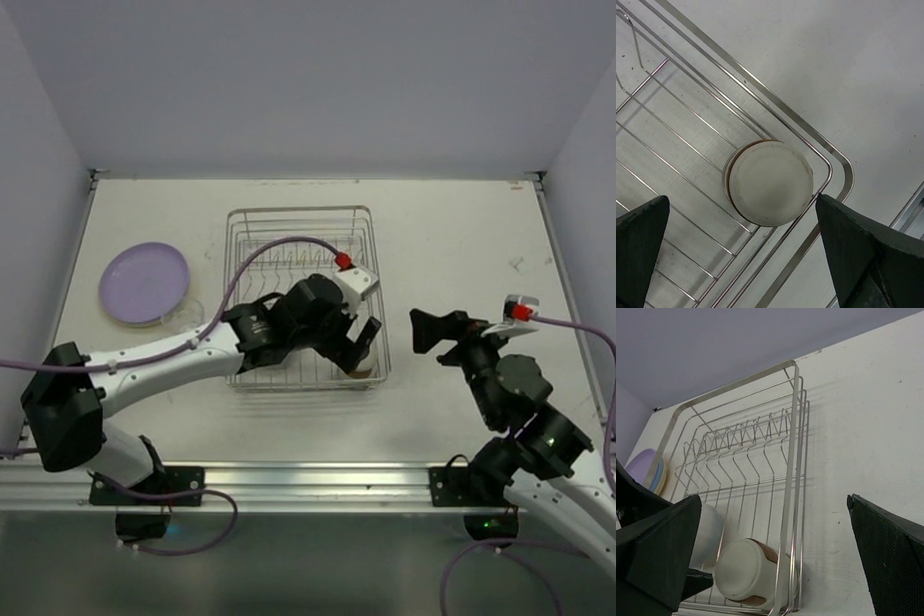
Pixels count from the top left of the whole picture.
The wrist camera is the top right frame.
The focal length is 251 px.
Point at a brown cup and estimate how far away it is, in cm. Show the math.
Pixel: (770, 182)
Endpoints: (744, 146), (794, 220)
Size in the image = √((794 − 744)² + (220 − 146)²) = 89 px
Physical size ≈ 6.7 cm
Distance = focal length × physical size / size in the image = 251 × 6.7 / 89 = 18.9 cm
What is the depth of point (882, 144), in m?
0.324
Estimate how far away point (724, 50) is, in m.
0.304
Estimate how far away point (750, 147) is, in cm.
19.1
